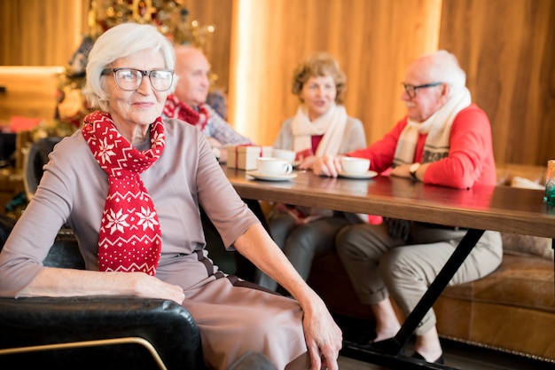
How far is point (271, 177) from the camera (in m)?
1.892
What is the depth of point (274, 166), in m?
1.902
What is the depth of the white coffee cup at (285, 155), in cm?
229.7
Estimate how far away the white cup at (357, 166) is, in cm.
205.5
